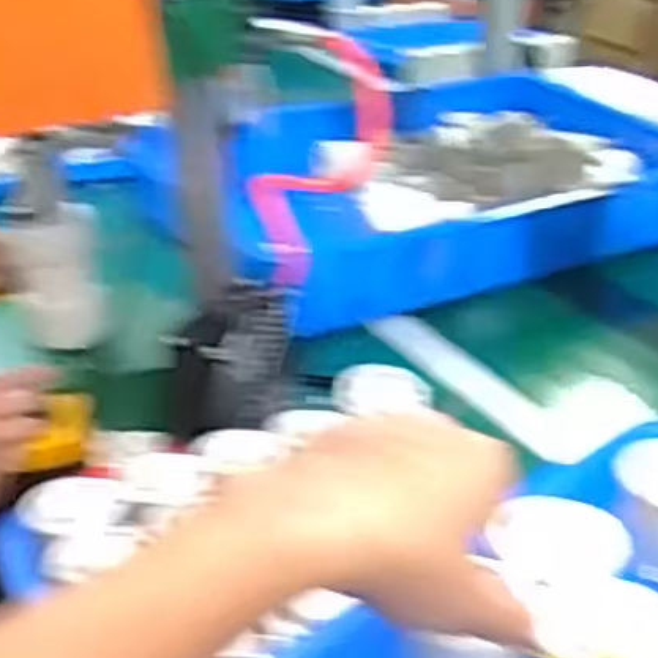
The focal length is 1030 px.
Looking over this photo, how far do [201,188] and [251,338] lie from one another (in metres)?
0.137

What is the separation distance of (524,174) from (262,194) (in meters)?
0.457

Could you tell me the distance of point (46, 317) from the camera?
870 mm

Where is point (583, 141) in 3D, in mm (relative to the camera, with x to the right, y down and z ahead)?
(321, -235, 1301)

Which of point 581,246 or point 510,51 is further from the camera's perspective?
point 510,51

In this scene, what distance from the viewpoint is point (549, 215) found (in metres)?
1.075

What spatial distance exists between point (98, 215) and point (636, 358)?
532 mm

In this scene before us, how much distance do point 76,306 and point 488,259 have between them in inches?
15.76

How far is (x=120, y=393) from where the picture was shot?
0.812m

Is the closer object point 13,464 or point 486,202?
point 13,464

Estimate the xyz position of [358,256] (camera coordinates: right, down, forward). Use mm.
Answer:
(31, -68, 1005)

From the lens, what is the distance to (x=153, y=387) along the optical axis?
2.644 ft

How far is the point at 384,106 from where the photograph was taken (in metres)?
1.657

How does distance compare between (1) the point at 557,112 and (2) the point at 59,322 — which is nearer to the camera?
(2) the point at 59,322

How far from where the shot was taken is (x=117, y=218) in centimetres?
86.8

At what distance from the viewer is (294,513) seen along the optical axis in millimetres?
296

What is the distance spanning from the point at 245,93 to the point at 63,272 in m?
0.211

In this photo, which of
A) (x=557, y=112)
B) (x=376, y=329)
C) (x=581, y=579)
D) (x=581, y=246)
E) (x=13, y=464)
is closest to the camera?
(x=581, y=579)

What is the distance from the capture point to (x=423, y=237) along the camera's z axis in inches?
40.05

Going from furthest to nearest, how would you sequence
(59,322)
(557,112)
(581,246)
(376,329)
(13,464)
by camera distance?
(557,112) > (581,246) > (376,329) > (59,322) > (13,464)

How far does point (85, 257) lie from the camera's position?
2.849 feet

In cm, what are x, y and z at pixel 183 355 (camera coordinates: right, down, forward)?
(-10.6, 2.2, 79.0)

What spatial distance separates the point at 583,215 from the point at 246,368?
470 mm
